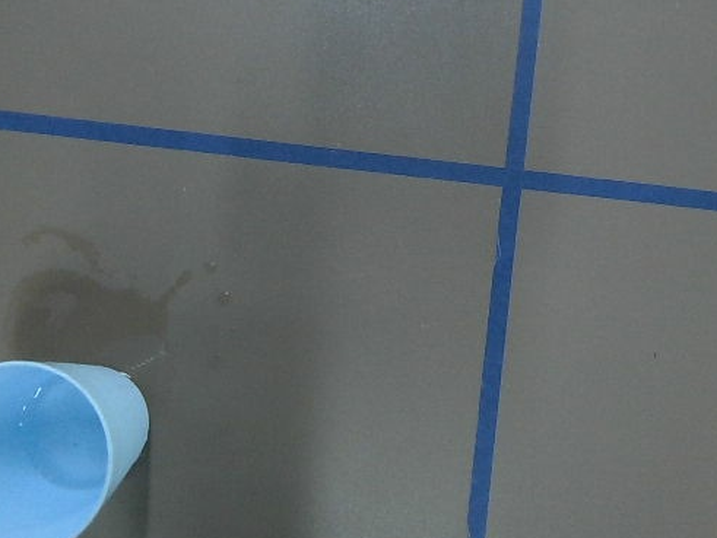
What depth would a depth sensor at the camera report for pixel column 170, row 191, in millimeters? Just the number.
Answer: 349
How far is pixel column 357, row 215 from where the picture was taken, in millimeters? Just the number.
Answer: 349
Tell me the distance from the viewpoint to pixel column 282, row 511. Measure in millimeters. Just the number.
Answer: 346
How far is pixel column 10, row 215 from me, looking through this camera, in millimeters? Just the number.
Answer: 348
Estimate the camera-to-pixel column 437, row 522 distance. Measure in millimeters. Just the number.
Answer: 346
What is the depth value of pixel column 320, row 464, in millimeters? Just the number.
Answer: 346
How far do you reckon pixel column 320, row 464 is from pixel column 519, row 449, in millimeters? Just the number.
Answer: 102
